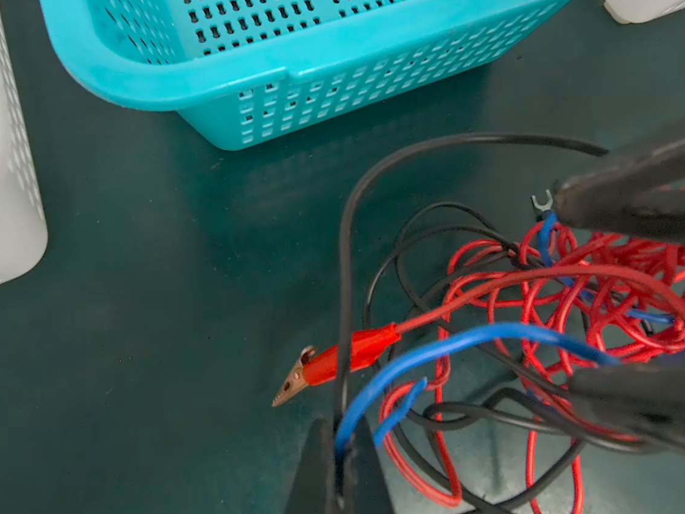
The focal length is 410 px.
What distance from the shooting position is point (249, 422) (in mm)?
193

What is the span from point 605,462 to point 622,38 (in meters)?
0.253

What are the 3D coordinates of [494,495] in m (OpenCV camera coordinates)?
(0.068, 0.099, 0.197)

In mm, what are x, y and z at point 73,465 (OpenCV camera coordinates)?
(-115, 82, 180)

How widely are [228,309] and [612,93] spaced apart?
10.64 inches

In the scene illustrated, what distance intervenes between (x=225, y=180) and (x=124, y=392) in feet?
0.349

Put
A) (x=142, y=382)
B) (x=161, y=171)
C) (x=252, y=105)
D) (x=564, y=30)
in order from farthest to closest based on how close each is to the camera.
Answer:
(x=564, y=30) > (x=161, y=171) > (x=142, y=382) > (x=252, y=105)

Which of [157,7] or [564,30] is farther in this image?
[564,30]

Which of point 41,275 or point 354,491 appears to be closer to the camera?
point 354,491

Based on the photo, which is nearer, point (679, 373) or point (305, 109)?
point (679, 373)

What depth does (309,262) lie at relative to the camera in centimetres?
21.4

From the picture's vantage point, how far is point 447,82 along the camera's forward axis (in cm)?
25.2

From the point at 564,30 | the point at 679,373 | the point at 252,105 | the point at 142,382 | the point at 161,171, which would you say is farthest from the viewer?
the point at 564,30

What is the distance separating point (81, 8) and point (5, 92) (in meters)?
0.031

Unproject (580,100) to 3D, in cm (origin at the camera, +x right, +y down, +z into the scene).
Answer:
(15.3, -9.5, 26.0)

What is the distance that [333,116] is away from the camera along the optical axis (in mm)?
227

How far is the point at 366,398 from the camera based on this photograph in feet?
0.286

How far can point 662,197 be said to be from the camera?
9.2 cm

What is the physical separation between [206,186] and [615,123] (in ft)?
0.835

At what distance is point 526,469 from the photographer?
198 millimetres

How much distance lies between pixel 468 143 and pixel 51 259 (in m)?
0.230

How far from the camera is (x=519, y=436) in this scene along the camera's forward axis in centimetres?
20.4

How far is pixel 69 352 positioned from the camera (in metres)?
0.190
